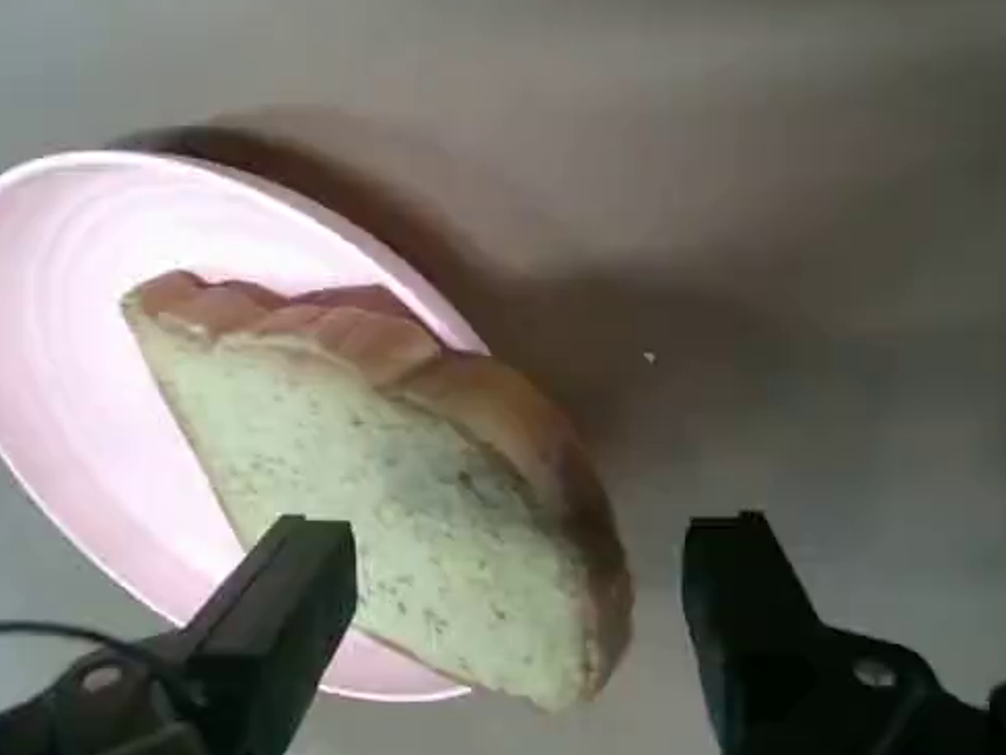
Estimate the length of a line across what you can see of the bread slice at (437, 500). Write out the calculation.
True size ~ 15.7 cm
Edges: (124, 306), (630, 619)
Size in the image = sqrt((630 - 124)**2 + (619 - 306)**2) = 595 px
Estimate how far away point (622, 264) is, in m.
0.190
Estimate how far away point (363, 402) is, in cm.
17.7
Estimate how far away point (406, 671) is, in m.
0.259
